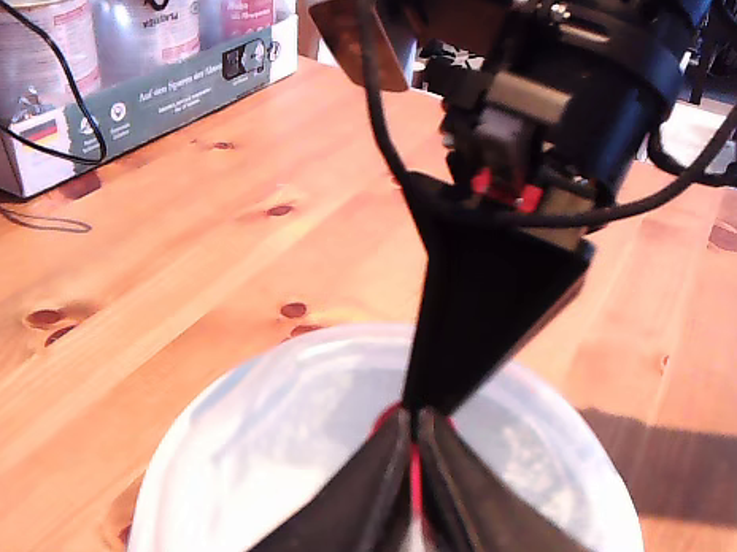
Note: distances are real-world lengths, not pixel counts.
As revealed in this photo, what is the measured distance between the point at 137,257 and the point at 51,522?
0.189m

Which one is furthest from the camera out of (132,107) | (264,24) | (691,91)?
(691,91)

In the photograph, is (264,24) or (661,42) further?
(264,24)

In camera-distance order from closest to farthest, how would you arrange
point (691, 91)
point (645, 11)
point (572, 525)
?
point (645, 11) → point (572, 525) → point (691, 91)

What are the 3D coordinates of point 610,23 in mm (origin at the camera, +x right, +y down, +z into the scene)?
(76, -79, 223)

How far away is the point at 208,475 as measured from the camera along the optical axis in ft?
1.001

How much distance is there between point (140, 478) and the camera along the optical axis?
31.9cm

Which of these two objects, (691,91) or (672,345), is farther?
(691,91)

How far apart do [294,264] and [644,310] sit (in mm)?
223

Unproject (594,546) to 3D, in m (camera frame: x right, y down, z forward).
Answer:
(0.093, 0.111, 0.291)

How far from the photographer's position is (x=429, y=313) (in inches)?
9.41

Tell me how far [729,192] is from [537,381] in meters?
0.329

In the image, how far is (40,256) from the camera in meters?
0.441

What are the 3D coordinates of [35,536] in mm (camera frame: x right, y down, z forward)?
(-132, 104, 292)

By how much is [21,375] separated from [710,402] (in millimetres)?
359

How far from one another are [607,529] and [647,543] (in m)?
0.031

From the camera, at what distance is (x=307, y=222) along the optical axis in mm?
496

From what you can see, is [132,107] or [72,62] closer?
[72,62]

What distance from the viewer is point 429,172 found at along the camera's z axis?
56.9cm

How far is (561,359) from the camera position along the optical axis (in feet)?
1.329

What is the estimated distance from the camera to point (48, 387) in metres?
0.358

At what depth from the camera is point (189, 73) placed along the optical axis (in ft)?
1.885

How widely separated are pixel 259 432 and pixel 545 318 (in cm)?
15.6
